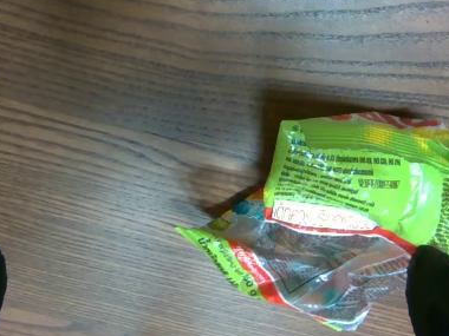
1. How far must the fingertips go to be at the green snack packet seen at column 365, row 211? Answer in cm. Round it.
Approx. 10 cm.
